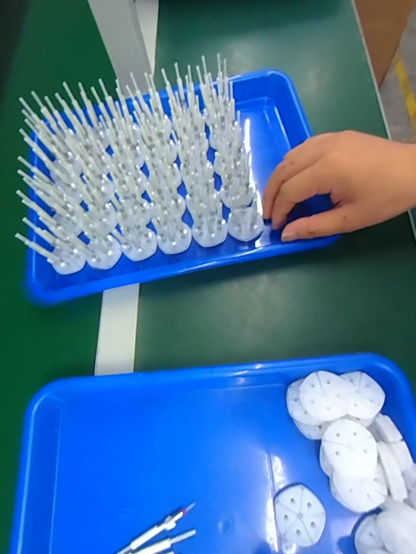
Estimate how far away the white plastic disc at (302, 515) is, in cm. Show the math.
Edge pixels: (298, 483), (298, 547)
Physical size ~ 5.0 cm
Size in the image = 547 - 483 = 64 px
Focal length ~ 310 px
Distance = focal length * physical size / size in the image = 310 * 5.0 / 64 = 24.2 cm
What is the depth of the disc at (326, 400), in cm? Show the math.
Edge pixels: (320, 370), (320, 423)
Physical size ~ 4.3 cm
Size in the image = 423 - 370 = 53 px
Distance = focal length * physical size / size in the image = 310 * 4.3 / 53 = 25.2 cm
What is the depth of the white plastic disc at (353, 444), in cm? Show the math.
Edge pixels: (349, 419), (349, 477)
Physical size ~ 4.4 cm
Size in the image = 477 - 419 = 58 px
Distance = focal length * physical size / size in the image = 310 * 4.4 / 58 = 23.5 cm
